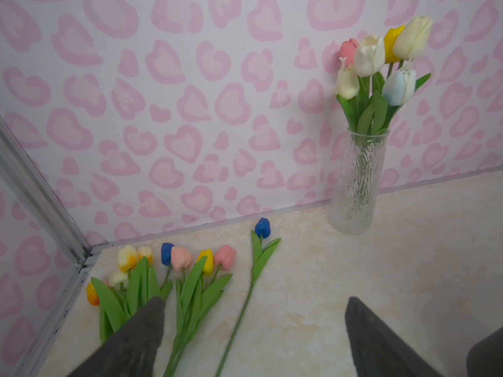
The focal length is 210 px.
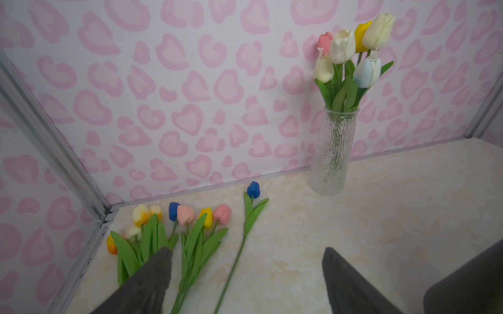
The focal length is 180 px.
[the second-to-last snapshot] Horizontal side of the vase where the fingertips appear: left
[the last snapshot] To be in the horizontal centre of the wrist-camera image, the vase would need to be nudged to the left.
